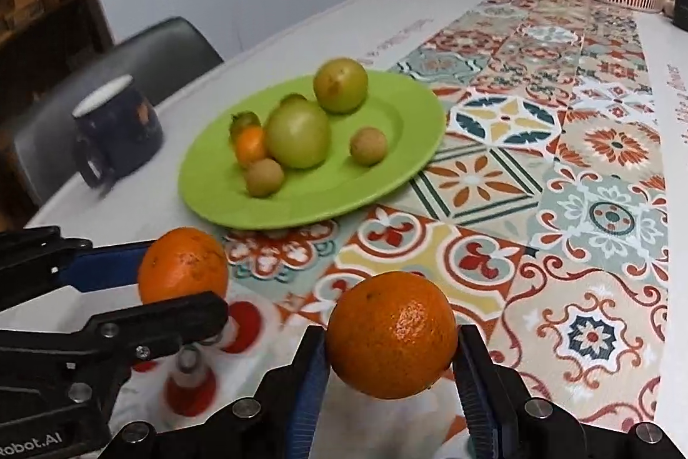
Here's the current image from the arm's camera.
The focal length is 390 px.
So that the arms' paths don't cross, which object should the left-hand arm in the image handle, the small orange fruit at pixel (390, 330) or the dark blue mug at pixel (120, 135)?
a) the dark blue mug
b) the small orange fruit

a) the dark blue mug

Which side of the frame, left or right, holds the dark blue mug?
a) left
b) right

a) left

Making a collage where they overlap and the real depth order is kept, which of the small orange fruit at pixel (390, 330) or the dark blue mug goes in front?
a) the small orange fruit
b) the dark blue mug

a) the small orange fruit

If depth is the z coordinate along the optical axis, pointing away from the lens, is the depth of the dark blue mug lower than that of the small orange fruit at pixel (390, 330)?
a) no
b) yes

a) no

